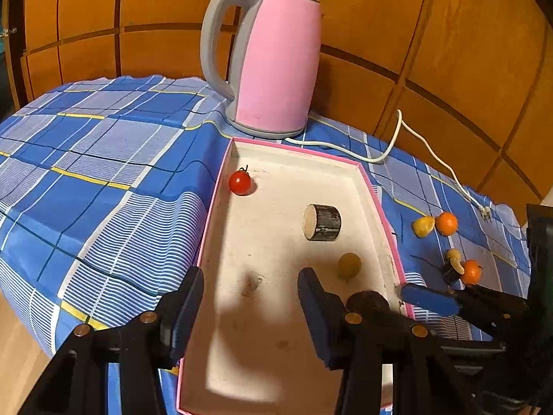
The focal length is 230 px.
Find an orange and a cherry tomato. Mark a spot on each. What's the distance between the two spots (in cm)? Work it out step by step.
Orange: pixel (447, 224), depth ≈ 27.5 cm
Cherry tomato: pixel (239, 183), depth ≈ 25.0 cm
Offset in the image plane ≈ 32.9 cm
Depth offset = 27.5 − 25.0 = 2.5 cm
Total distance = √(offset in the image plane² + depth offset²) = √(32.9² + 2.5²) = 33.0 cm
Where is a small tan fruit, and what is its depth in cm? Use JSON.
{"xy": [423, 226], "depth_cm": 25.9}
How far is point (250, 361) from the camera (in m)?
0.148
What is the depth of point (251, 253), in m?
0.214
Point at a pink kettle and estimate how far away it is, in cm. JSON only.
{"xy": [267, 91], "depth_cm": 30.6}
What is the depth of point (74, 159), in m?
0.277
